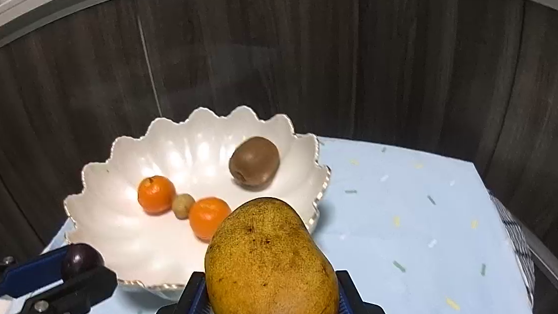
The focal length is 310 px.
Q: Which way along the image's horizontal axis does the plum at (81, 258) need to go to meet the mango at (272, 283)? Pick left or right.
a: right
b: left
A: a
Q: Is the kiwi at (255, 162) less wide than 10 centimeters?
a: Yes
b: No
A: a
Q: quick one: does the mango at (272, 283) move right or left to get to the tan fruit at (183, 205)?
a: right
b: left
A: b
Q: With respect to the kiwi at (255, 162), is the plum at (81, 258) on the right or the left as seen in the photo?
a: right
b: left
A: b
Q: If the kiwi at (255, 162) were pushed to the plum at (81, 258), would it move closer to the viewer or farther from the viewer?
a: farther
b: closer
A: b
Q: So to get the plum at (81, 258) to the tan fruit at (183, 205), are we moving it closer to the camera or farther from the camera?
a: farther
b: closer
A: a
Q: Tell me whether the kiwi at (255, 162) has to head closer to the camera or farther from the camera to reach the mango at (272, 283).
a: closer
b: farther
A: a
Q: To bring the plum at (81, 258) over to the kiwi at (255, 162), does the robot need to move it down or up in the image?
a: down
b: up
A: b
